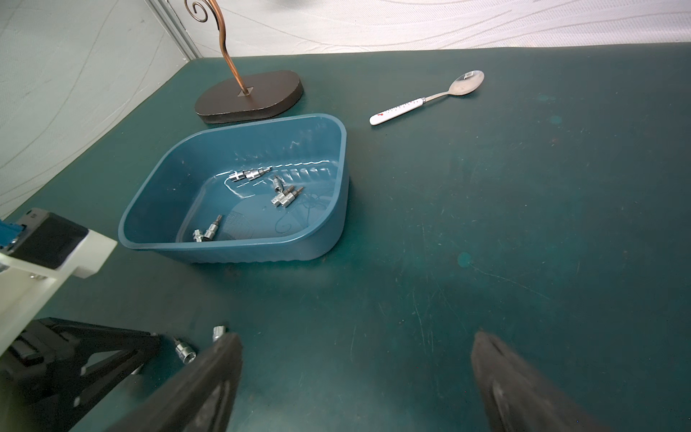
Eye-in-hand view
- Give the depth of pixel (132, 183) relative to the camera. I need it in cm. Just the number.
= 41.8
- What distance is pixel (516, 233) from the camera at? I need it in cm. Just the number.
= 24.4
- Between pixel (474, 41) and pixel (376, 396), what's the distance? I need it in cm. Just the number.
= 54.0
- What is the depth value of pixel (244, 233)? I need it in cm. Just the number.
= 30.6
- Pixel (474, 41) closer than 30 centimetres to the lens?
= no
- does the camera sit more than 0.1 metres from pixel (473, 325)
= yes
